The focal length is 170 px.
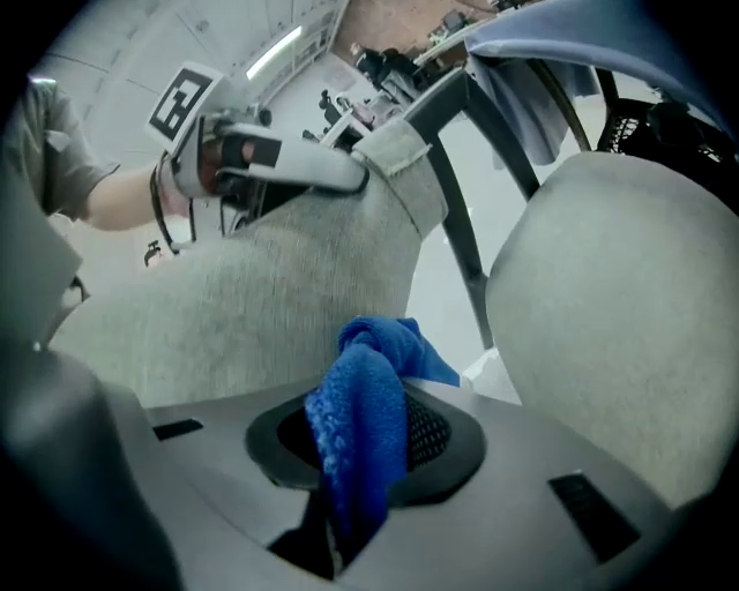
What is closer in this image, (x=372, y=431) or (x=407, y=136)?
(x=372, y=431)

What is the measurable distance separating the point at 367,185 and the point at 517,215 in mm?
797

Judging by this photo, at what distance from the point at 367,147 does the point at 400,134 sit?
3.1 centimetres

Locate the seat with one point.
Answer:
(624, 289)

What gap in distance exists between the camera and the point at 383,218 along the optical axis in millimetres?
133

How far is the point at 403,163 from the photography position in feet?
0.402

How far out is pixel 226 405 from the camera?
0.199ft

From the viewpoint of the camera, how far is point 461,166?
38.78 inches

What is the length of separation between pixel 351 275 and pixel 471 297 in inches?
10.29

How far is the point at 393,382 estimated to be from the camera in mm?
69

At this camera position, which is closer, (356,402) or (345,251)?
(356,402)

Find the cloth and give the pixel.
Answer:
(375, 345)

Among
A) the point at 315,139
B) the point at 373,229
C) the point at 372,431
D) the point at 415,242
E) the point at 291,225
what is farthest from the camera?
the point at 315,139

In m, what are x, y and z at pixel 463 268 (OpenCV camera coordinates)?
(0.138, -0.033, 0.241)

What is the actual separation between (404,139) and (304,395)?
19.0 centimetres

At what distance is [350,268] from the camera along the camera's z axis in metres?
0.119

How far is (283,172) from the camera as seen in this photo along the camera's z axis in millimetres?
90

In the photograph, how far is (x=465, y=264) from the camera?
0.234 meters

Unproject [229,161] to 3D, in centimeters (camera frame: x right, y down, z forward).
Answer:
(-9.9, -9.0, 8.4)
